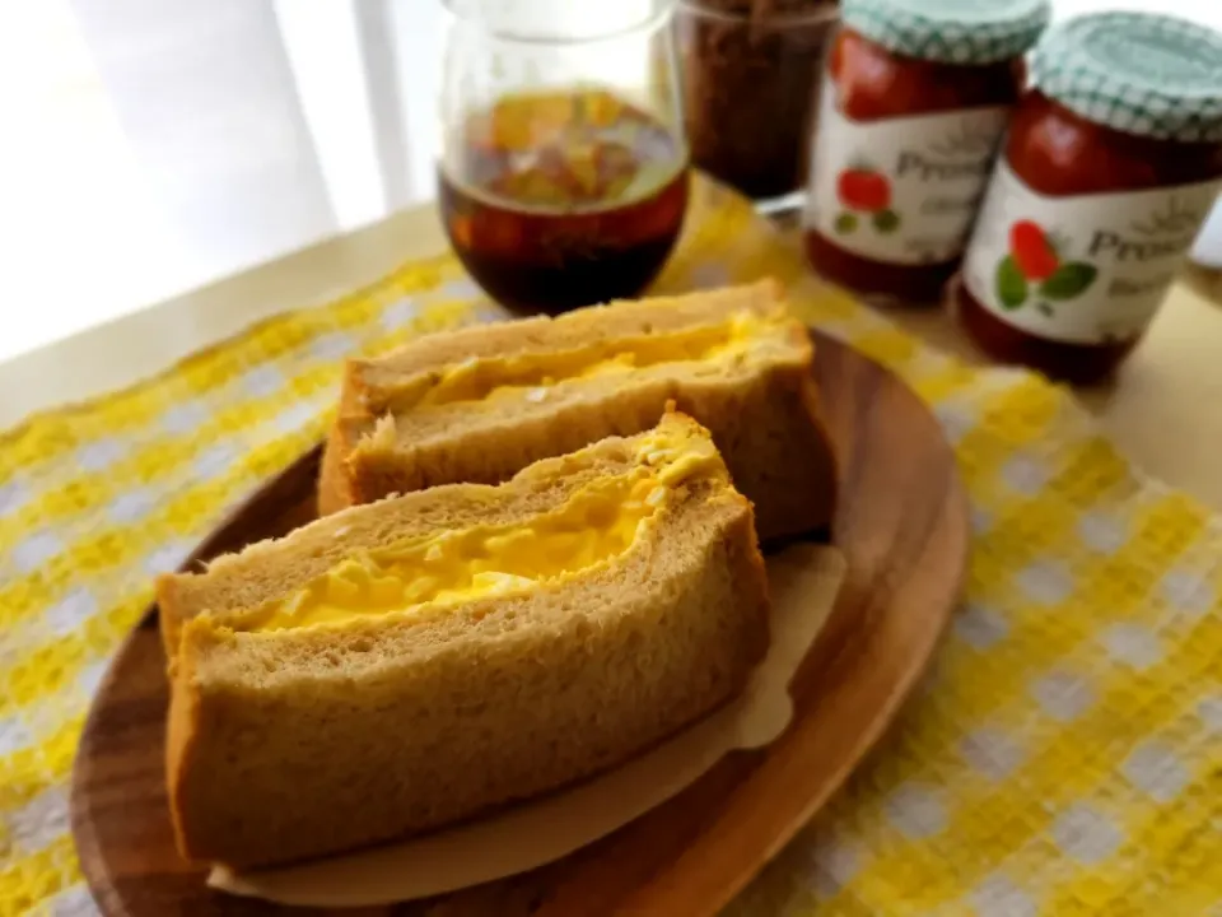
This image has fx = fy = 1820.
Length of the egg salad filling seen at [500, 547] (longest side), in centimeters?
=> 10.5 centimeters
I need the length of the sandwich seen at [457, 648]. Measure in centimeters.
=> 12.7 centimeters
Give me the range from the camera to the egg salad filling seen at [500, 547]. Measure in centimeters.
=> 37.7 centimeters
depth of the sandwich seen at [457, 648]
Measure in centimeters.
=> 35.9 centimeters
